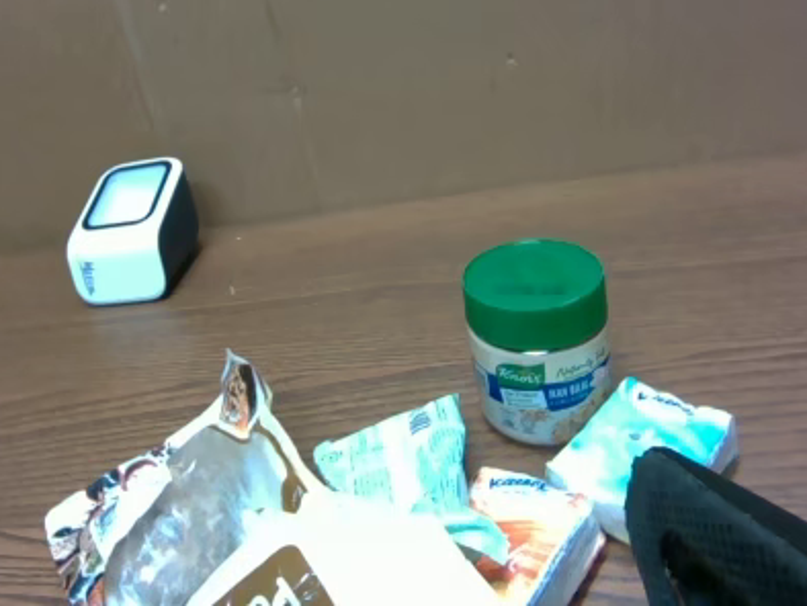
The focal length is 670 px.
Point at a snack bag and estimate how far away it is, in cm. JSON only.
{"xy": [543, 514], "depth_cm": 26.5}
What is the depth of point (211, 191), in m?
0.69
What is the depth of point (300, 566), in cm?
21.9
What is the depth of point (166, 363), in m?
0.48
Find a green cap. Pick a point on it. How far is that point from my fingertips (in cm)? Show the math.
Where the fingertips would meet: pixel (310, 478), depth: about 9.5 cm
Green cap: pixel (533, 281), depth: about 31.5 cm
Ahead = object depth - fingertip depth = 31.5 - 9.5 = 22.0 cm
Right of the fingertips: about 10.6 cm
Down from the fingertips: about -1.2 cm
Straight-line distance = sqrt(ahead^2 + right^2 + down^2) = sqrt(22.0^2 + 10.6^2 + (-1.2)^2) = 24.4 cm
